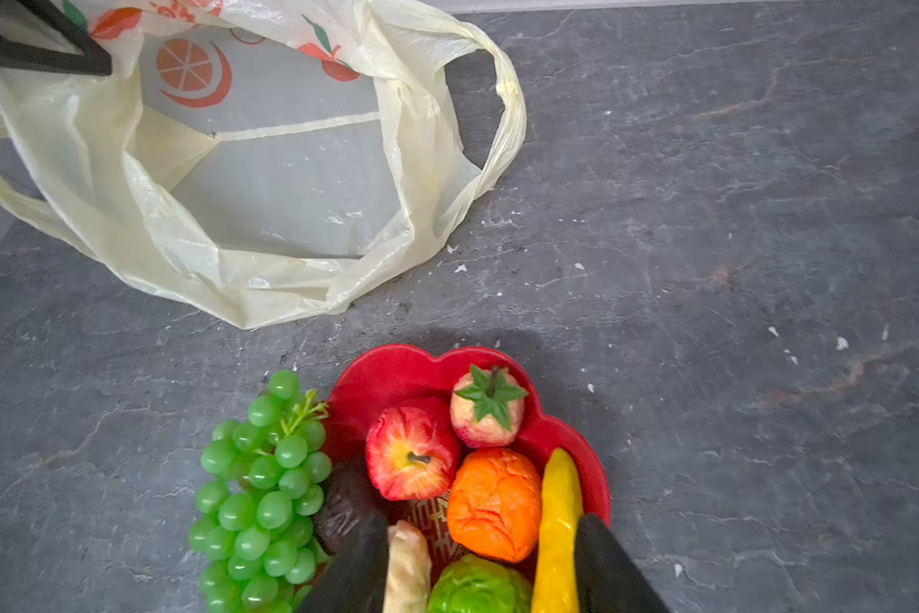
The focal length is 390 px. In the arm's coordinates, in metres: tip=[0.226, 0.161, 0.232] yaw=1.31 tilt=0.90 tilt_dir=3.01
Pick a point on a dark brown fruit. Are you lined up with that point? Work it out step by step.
Dark brown fruit: at (343, 514)
Where the gripper would land, going straight down: (519, 506)
Offset right in the image ~ -0.116 m
Offset up in the image ~ -0.004 m
Image right, in the arm's axes = (cos(yaw), sin(yaw)) = (cos(1.31), sin(1.31)) = (0.258, 0.966)
Image up, in the arm's axes = (-sin(yaw), cos(yaw)) = (-0.966, 0.258)
Move = offset right * image right + offset up * image up = -0.116 * (0.258, 0.966) + (-0.004) * (-0.966, 0.258) = (-0.026, -0.113) m
New position = tip + move = (0.226, 0.161) + (-0.026, -0.113) = (0.200, 0.048) m
Length of the move = sqrt((-0.026)**2 + (-0.113)**2) = 0.116 m
Lined up (within 0.02 m)? 0.116 >= 0.02, so no
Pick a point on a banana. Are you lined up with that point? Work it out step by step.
Banana: at (557, 539)
Where the gripper would land, going straight down: (519, 506)
Offset right in the image ~ 0.023 m
Offset up in the image ~ -0.015 m
Image right, in the arm's axes = (cos(yaw), sin(yaw)) = (cos(1.31), sin(1.31)) = (0.258, 0.966)
Image up, in the arm's axes = (-sin(yaw), cos(yaw)) = (-0.966, 0.258)
Move = offset right * image right + offset up * image up = 0.023 * (0.258, 0.966) + (-0.015) * (-0.966, 0.258) = (0.020, 0.018) m
New position = tip + move = (0.226, 0.161) + (0.020, 0.018) = (0.246, 0.179) m
Length of the move = sqrt(0.020**2 + 0.018**2) = 0.027 m
Lined up (within 0.02 m)? 0.027 >= 0.02, so no
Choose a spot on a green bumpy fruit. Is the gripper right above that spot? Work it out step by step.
Green bumpy fruit: at (475, 608)
Where the gripper would land, going straight down: (519, 506)
Offset right in the image ~ -0.026 m
Offset up in the image ~ -0.047 m
Image right, in the arm's axes = (cos(yaw), sin(yaw)) = (cos(1.31), sin(1.31)) = (0.258, 0.966)
Image up, in the arm's axes = (-sin(yaw), cos(yaw)) = (-0.966, 0.258)
Move = offset right * image right + offset up * image up = -0.026 * (0.258, 0.966) + (-0.047) * (-0.966, 0.258) = (0.039, -0.037) m
New position = tip + move = (0.226, 0.161) + (0.039, -0.037) = (0.265, 0.124) m
Length of the move = sqrt(0.039**2 + (-0.037)**2) = 0.054 m
Lined up (within 0.02 m)? 0.054 >= 0.02, so no
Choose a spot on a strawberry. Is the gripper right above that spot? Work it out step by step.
Strawberry: at (489, 408)
Where the gripper would land, going straight down: (519, 506)
Offset right in the image ~ -0.016 m
Offset up in the image ~ 0.055 m
Image right, in the arm's axes = (cos(yaw), sin(yaw)) = (cos(1.31), sin(1.31)) = (0.258, 0.966)
Image up, in the arm's axes = (-sin(yaw), cos(yaw)) = (-0.966, 0.258)
Move = offset right * image right + offset up * image up = -0.016 * (0.258, 0.966) + 0.055 * (-0.966, 0.258) = (-0.057, -0.001) m
New position = tip + move = (0.226, 0.161) + (-0.057, -0.001) = (0.169, 0.160) m
Length of the move = sqrt((-0.057)**2 + (-0.001)**2) = 0.057 m
Lined up (within 0.02 m)? 0.057 >= 0.02, so no
